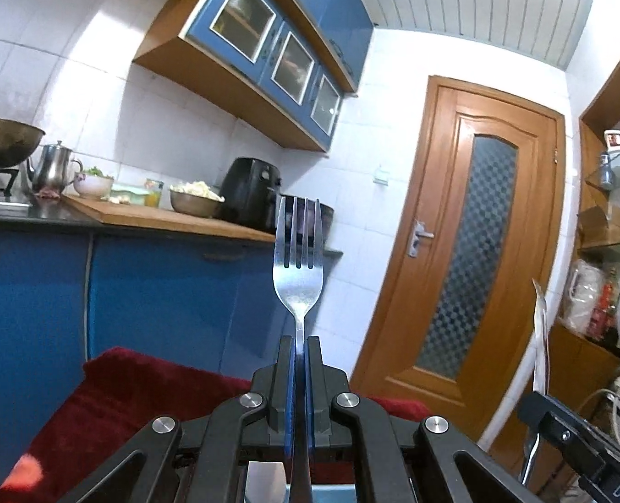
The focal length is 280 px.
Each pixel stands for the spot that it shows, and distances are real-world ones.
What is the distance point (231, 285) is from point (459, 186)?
1.174 meters

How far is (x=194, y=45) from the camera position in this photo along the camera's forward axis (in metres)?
0.621

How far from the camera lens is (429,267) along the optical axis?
1321mm

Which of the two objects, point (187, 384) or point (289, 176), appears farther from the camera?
point (289, 176)

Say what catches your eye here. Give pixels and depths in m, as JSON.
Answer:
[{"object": "wooden door", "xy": [468, 255], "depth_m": 1.246}, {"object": "steel fork", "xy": [299, 273], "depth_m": 0.144}, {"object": "white spoon", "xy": [265, 489], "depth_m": 0.119}, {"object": "blue-fronted kitchen counter", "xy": [159, 285], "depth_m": 0.560}]

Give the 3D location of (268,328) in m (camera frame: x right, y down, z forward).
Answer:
(-0.161, 0.299, 1.068)

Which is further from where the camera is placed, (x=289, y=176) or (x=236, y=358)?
(x=289, y=176)

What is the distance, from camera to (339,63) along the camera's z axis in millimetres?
1206

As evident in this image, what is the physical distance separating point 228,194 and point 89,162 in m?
0.571

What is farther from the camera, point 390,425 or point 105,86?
point 105,86

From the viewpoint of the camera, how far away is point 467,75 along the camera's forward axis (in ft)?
4.047

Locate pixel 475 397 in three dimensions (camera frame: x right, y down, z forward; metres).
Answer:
(0.878, 0.747, 1.151)

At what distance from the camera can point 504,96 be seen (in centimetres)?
113.7

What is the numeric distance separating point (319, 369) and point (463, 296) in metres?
1.393

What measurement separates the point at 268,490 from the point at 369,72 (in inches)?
73.97

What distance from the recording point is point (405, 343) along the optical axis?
1.344m

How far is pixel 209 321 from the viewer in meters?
0.745

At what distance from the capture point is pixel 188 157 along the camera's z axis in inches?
42.68
